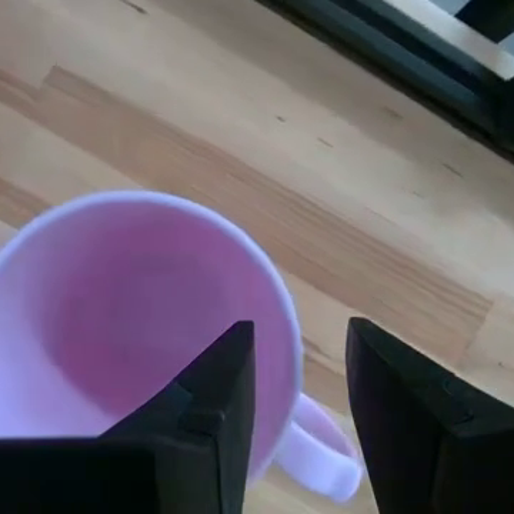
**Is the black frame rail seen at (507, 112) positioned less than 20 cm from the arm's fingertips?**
yes

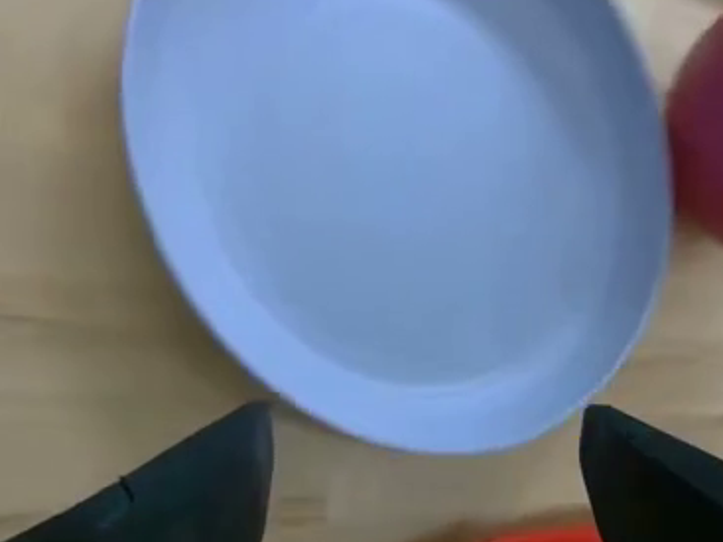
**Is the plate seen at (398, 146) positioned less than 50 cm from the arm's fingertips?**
yes

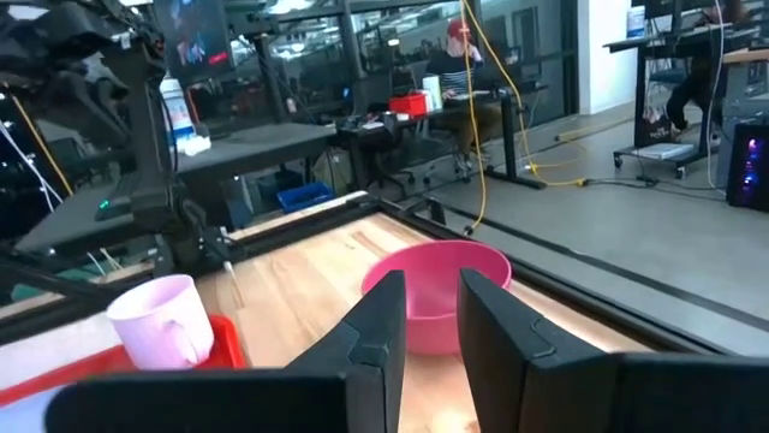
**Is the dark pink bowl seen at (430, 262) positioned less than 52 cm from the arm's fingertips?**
yes

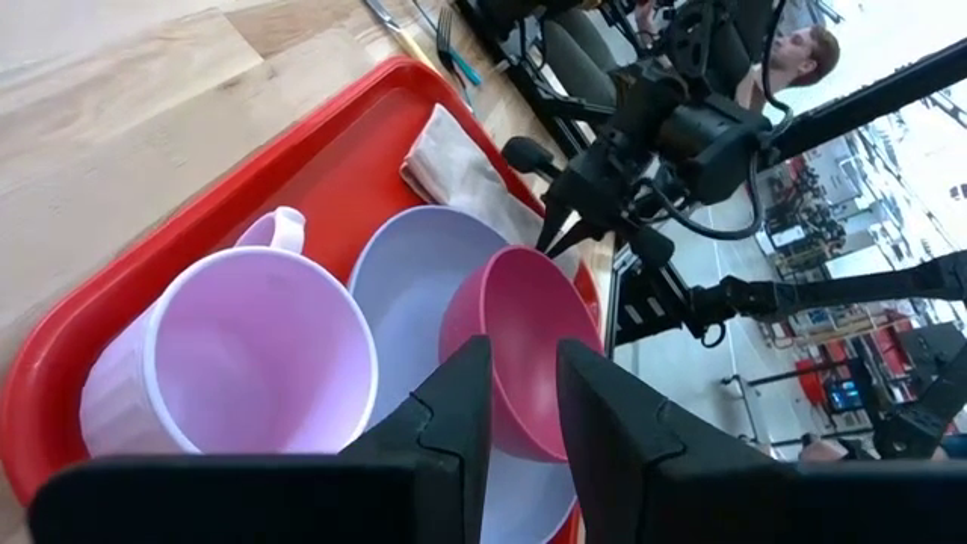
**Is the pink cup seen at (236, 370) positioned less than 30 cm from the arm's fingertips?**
yes

